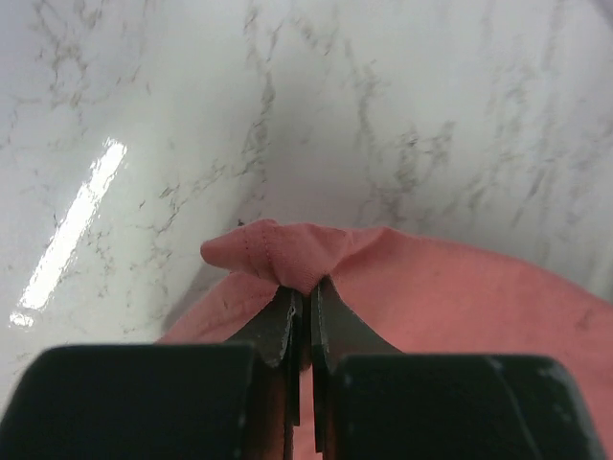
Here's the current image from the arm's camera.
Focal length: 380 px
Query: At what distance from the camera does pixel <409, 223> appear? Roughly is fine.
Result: 41 centimetres.
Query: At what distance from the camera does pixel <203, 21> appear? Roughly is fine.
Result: 30 centimetres.
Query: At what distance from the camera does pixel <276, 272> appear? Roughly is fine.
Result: 13 centimetres.
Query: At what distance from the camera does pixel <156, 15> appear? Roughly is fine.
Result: 29 centimetres.
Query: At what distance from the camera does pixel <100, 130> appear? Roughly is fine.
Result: 29 centimetres.
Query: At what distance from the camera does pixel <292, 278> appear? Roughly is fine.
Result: 13 centimetres.
